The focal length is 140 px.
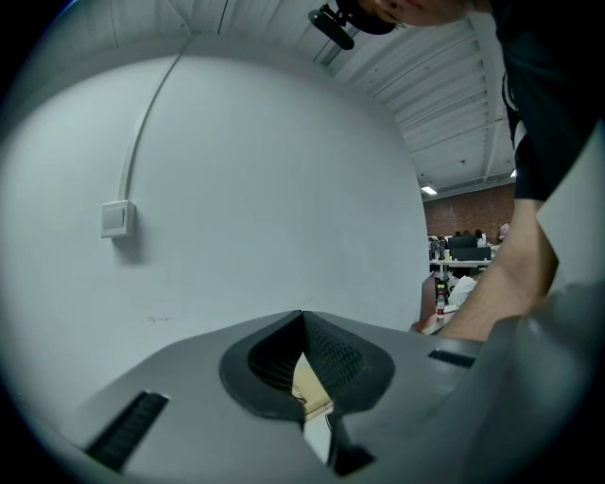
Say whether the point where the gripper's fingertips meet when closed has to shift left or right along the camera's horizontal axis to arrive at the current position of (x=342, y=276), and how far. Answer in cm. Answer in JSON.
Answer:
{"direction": "right", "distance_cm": 15.1}

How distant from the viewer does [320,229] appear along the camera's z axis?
51.3cm

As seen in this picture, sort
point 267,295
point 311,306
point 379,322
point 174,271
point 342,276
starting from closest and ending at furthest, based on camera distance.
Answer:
point 174,271, point 267,295, point 311,306, point 342,276, point 379,322

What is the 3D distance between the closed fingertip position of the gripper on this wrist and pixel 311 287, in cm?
37.9

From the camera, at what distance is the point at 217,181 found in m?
0.353

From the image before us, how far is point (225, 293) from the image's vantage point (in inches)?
13.56

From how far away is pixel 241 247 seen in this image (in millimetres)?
377

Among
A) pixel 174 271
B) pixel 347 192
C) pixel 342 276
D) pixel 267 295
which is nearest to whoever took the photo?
pixel 174 271

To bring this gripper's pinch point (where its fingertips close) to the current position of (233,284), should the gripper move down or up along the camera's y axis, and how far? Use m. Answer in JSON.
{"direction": "down", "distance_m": 0.060}

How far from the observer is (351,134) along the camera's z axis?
67.8 cm

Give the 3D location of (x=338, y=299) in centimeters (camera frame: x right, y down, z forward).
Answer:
(14.2, 22.4, 53.2)

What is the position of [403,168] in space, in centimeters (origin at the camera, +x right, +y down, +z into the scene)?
(87.7, -64.5, 101.8)

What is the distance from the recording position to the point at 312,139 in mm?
532

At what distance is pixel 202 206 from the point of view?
13.04 inches

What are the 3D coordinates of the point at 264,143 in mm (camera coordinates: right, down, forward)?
(-133, -343, 427)

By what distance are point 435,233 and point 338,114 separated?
6.226 m

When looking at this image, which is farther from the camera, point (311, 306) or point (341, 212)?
point (341, 212)

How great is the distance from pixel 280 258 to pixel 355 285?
366 millimetres

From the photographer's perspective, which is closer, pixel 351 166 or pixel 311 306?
pixel 311 306

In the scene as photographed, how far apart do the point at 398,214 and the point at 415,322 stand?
969mm

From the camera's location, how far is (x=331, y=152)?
57.9cm

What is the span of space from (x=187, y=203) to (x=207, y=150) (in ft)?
0.572

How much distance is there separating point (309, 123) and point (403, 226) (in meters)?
0.861

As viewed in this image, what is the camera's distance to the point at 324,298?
498mm

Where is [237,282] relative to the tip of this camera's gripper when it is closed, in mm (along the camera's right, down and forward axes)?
(-185, 55, 254)

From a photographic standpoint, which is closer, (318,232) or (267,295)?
(267,295)

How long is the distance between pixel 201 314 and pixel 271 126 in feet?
2.160
